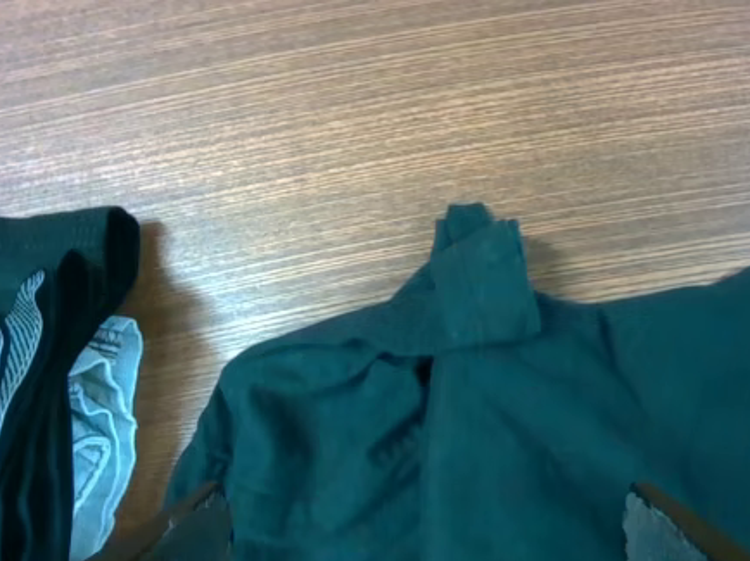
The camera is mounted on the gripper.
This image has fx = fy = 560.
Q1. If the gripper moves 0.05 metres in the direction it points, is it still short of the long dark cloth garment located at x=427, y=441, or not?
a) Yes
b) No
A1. a

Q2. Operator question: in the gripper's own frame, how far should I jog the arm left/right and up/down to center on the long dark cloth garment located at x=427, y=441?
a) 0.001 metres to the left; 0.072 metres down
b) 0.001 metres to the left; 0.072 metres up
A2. a

